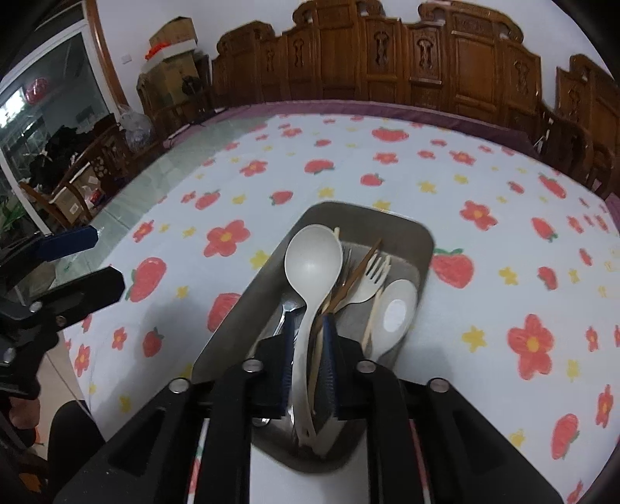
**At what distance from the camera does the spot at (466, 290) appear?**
~7.8 inches

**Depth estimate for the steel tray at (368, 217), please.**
~8.6 inches

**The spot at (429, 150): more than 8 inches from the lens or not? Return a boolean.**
True

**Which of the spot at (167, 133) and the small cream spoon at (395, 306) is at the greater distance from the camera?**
The spot at (167, 133)

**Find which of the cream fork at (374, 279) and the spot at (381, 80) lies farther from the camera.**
The spot at (381, 80)

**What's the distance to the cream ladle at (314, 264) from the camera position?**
~7.6 inches

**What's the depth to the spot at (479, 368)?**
~5.9 inches

